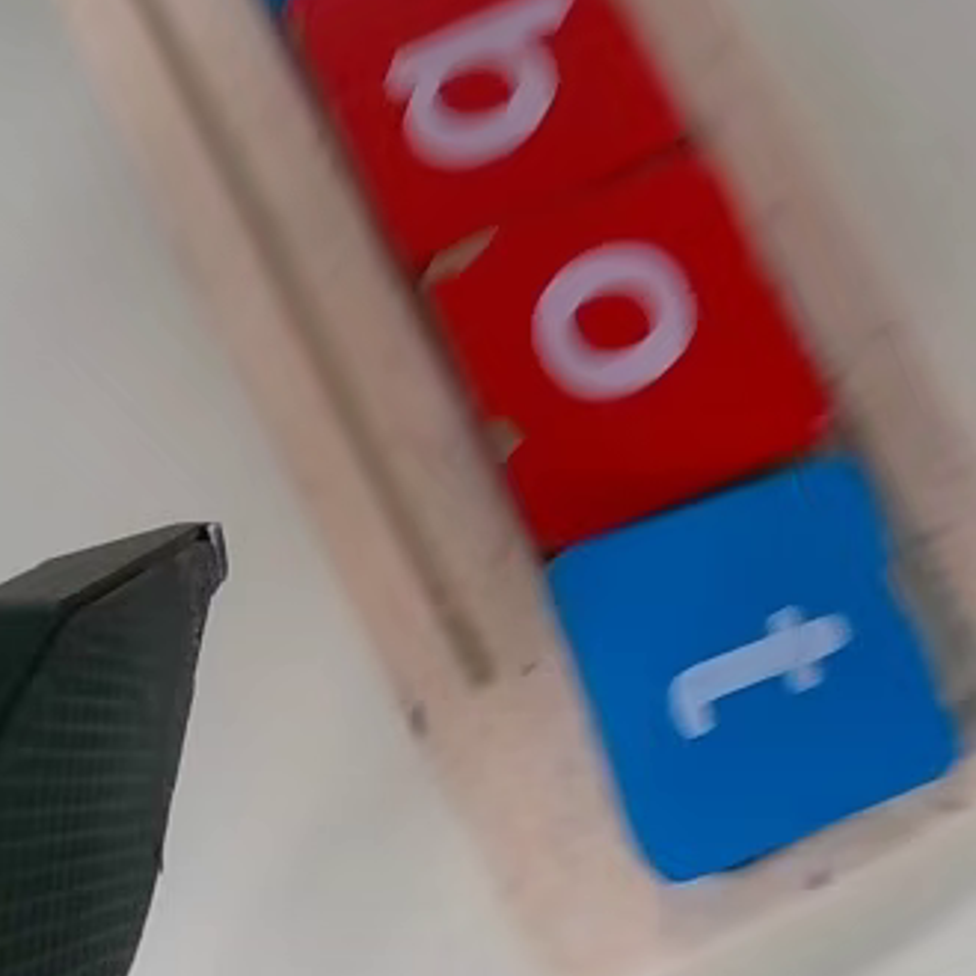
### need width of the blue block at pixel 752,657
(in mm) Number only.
32

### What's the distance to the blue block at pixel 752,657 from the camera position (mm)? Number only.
114

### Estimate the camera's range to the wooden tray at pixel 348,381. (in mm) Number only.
128

